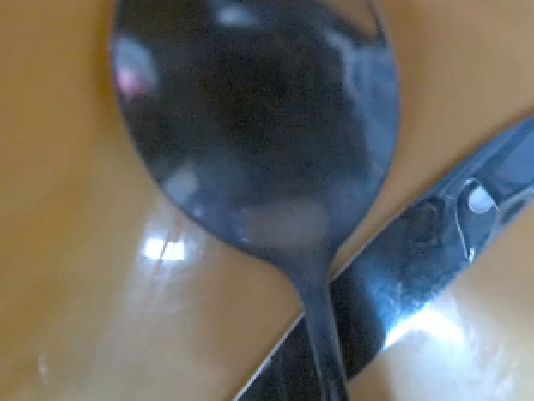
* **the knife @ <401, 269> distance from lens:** 7.1 cm
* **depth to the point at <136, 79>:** 6.5 cm
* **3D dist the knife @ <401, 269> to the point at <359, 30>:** 3.6 cm
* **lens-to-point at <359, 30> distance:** 6.0 cm
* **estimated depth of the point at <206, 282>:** 7.6 cm
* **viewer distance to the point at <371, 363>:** 7.8 cm
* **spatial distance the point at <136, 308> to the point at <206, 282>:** 1.2 cm
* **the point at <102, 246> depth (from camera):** 7.5 cm
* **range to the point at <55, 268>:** 7.7 cm
